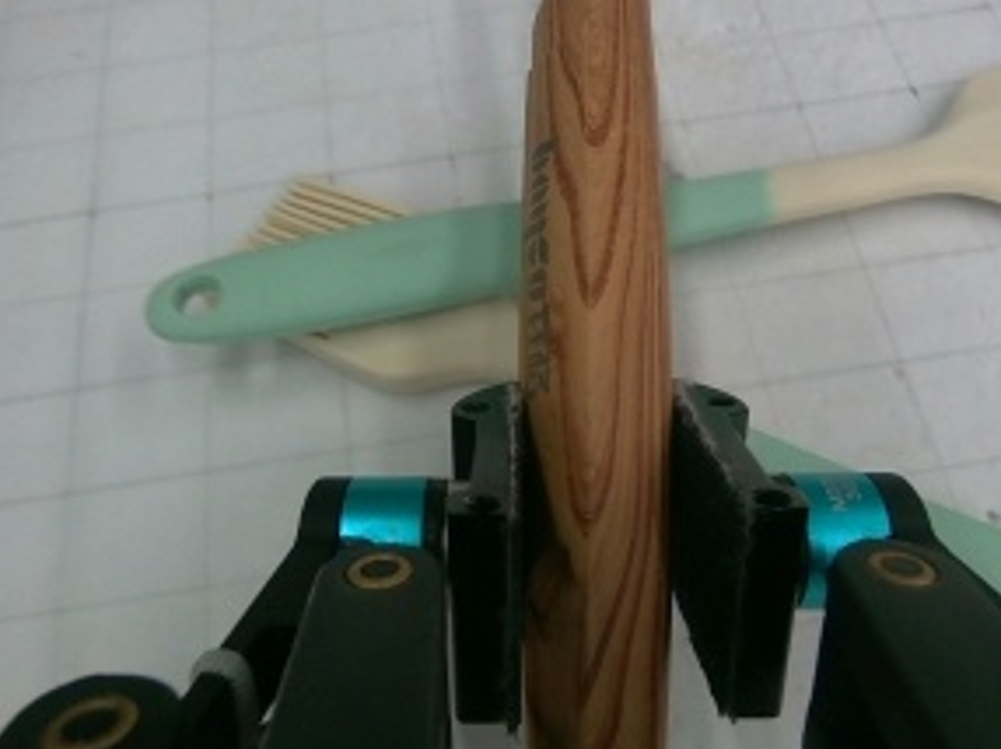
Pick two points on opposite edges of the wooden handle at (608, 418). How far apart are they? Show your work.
Physical size ≈ 1.6 cm
Opposite edges: (530, 418), (666, 418)
Apparent size = 666 − 530 = 136 px
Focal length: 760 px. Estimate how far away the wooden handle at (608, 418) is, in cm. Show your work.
Distance = focal length × physical size / apparent size = 760 × 1.6 / 136 = 8.9 cm
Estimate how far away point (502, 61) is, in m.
0.160
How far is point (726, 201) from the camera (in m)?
0.130
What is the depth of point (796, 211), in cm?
13.2
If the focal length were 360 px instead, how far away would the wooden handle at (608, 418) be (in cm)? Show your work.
Distance = focal length × physical size / apparent size = 360 × 1.6 / 136 = 4.2 cm
